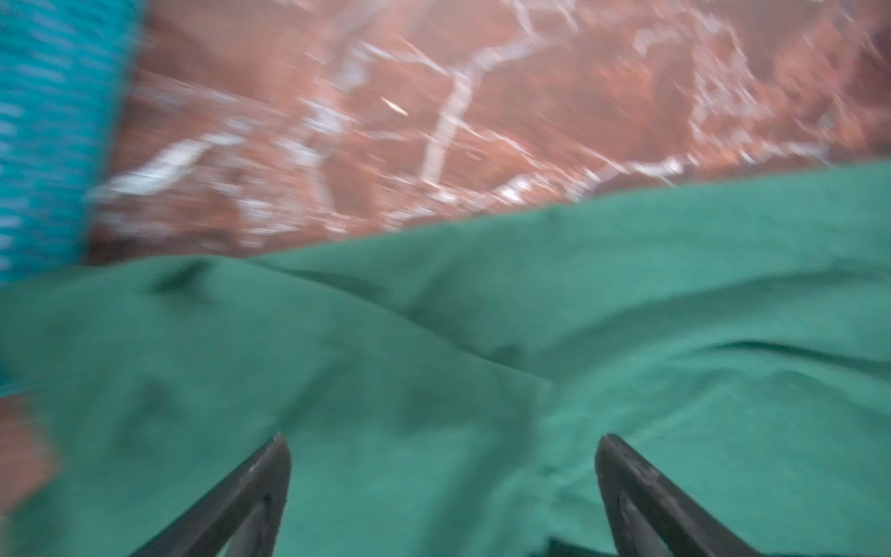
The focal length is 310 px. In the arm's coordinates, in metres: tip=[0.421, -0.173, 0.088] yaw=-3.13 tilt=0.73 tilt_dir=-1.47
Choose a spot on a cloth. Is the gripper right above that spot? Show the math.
Cloth: at (697, 343)
Where the gripper would land: (452, 419)
Gap right in the image ≈ 0.126 m
Gap up in the image ≈ 0.035 m
Image right, in the arm's axes = (cos(yaw), sin(yaw)) = (cos(-3.13), sin(-3.13)) = (-1.000, -0.012)
Image up, in the arm's axes = (-sin(yaw), cos(yaw)) = (0.012, -1.000)
Move = gap right × image right + gap up × image up = 0.126 × (-1.000, -0.012) + 0.035 × (0.012, -1.000) = (-0.126, -0.037) m
Target = tip + move = (0.421, -0.173) + (-0.126, -0.037) = (0.295, -0.210) m
Length of the move = √((-0.126)² + (-0.037)²) = 0.131 m
Lined up (within 0.02 m)? 0.131 ≥ 0.02, so no
